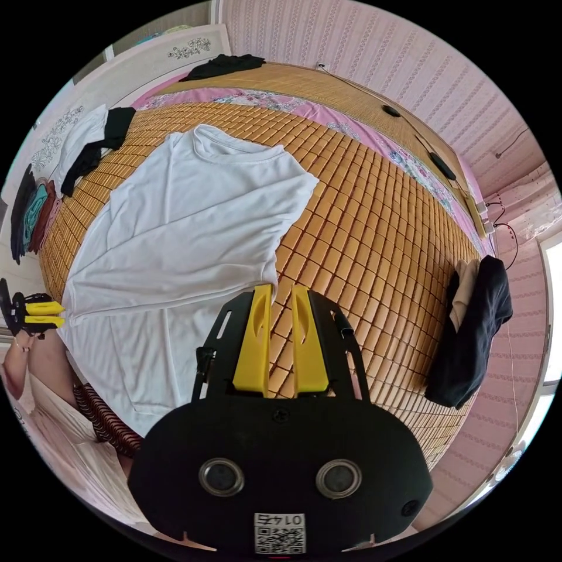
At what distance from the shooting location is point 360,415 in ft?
0.136

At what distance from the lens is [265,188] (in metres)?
0.247

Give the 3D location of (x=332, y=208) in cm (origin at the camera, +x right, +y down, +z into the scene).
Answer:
(9.2, -14.0, 27.0)

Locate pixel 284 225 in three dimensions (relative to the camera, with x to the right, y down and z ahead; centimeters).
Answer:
(0.4, -9.4, 24.3)

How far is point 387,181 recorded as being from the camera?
0.302m

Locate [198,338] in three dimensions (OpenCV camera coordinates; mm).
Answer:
(-123, 76, 215)

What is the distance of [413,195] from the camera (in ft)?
1.002

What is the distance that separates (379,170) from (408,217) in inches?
5.67

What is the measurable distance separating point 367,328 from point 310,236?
18.0 centimetres

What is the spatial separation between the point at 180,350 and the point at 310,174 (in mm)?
371

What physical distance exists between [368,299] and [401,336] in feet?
0.346

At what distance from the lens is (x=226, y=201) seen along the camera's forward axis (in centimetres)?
24.3

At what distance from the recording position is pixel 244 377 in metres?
0.061

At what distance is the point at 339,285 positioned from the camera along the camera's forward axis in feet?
0.825

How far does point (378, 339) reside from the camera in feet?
0.801

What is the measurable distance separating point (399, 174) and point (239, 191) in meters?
0.427

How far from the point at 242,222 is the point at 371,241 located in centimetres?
22.9

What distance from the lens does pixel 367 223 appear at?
27.4 cm

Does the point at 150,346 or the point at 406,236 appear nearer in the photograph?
the point at 150,346
